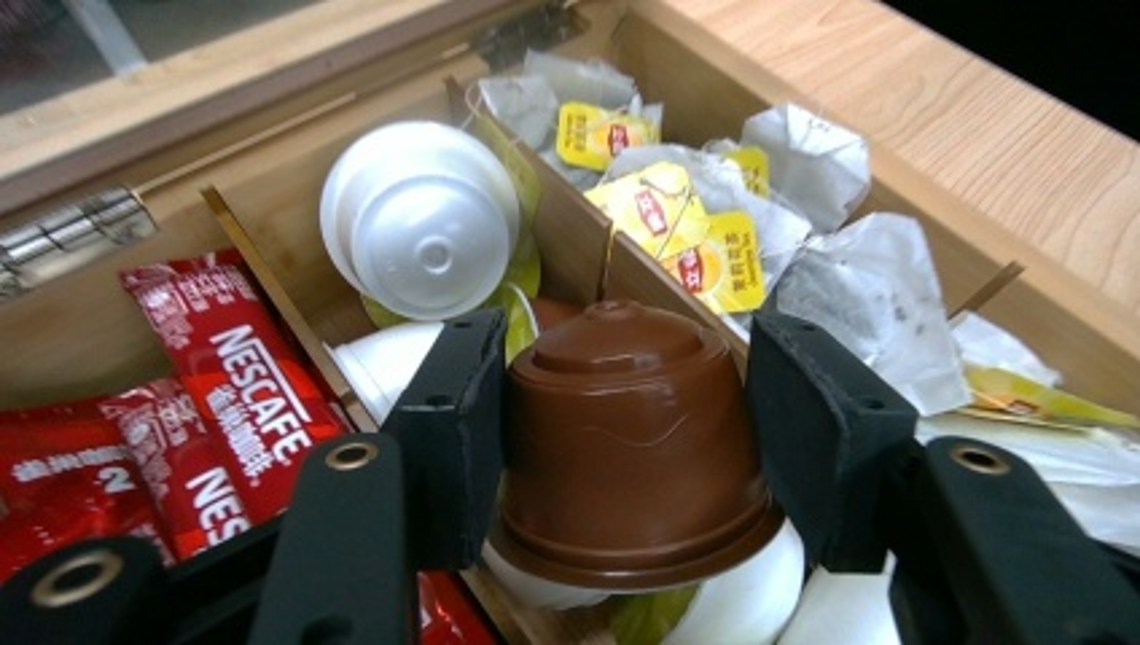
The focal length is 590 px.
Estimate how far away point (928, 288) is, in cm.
13.4
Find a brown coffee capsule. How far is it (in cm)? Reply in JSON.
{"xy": [625, 450], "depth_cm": 7.5}
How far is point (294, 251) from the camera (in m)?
0.17
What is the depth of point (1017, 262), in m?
0.14
